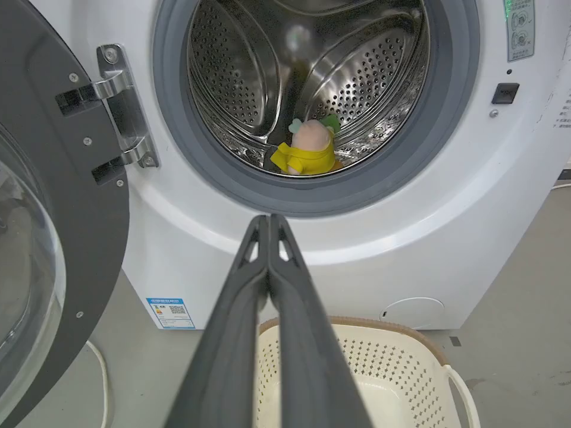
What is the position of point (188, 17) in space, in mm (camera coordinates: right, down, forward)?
(-93, -186, 262)

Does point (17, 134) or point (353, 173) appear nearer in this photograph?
point (17, 134)

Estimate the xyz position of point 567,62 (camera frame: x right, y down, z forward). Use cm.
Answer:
(27.1, -14.5, 26.8)

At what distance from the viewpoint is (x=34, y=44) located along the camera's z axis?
209 millimetres

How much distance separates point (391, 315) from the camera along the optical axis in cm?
54.7

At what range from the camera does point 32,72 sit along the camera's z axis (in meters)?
0.213

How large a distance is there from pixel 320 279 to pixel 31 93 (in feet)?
1.380

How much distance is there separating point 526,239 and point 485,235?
0.529m

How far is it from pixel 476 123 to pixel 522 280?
22.34 inches

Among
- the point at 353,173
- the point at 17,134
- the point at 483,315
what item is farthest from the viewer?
the point at 483,315

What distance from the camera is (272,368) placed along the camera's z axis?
1.667 feet

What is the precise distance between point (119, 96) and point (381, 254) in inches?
15.65

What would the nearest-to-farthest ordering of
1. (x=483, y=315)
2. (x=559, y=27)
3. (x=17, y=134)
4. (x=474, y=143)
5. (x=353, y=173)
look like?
1. (x=17, y=134)
2. (x=559, y=27)
3. (x=474, y=143)
4. (x=353, y=173)
5. (x=483, y=315)

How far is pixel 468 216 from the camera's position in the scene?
39.0 centimetres

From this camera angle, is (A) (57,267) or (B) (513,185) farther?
(B) (513,185)

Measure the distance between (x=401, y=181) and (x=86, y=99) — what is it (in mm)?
366

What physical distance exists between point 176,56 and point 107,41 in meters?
0.071

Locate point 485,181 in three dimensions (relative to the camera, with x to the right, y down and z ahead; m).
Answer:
(0.247, -0.040, 0.363)

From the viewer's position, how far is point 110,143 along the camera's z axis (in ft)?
0.952

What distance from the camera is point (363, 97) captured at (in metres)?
0.598

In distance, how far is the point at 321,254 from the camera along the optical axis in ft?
1.501

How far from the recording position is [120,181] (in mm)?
310

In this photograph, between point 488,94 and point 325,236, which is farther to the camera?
point 325,236
